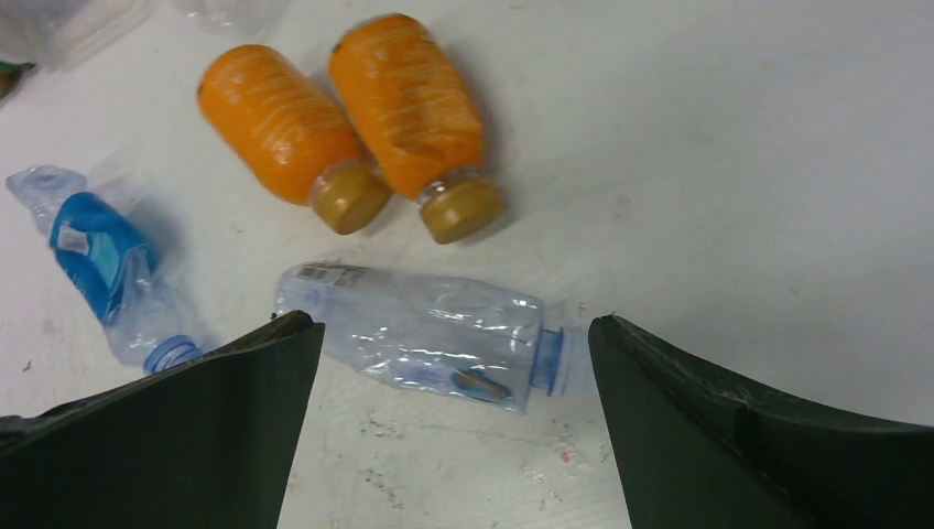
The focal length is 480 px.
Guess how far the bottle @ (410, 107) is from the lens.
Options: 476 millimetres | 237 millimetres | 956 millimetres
237 millimetres
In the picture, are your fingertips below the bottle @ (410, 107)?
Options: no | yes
yes
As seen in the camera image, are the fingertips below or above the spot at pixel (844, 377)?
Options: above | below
above
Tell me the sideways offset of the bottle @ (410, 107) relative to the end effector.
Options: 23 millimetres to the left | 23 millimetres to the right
23 millimetres to the left
